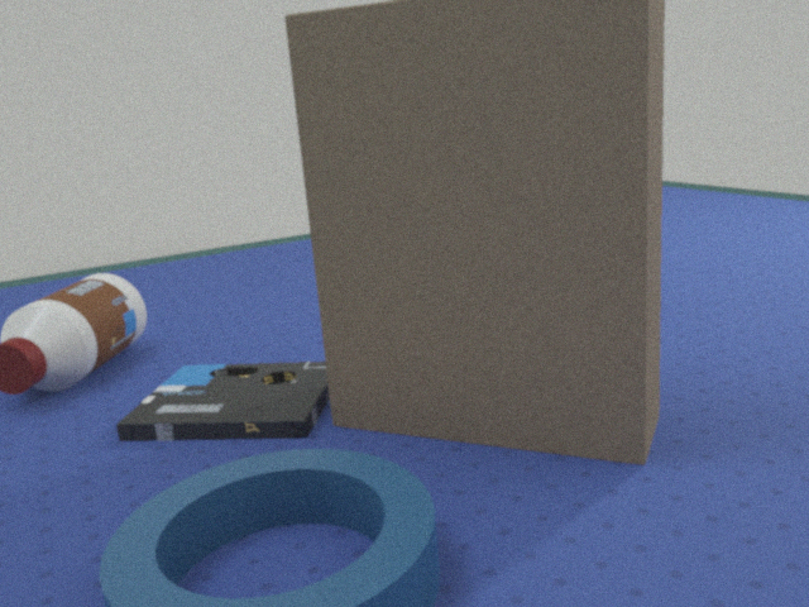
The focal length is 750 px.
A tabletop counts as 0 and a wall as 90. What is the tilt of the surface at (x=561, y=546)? 0 degrees
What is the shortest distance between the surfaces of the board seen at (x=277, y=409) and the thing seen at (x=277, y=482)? 0.060 meters
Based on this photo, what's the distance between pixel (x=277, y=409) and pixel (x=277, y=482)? 0.095 meters
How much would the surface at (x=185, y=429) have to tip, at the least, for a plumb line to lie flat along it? 2 degrees
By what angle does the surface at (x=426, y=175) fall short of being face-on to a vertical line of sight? 90 degrees
